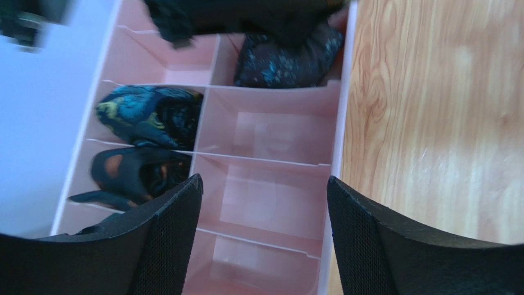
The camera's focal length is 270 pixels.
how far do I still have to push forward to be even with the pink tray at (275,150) 3.5in
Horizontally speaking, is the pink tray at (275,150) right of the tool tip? Yes
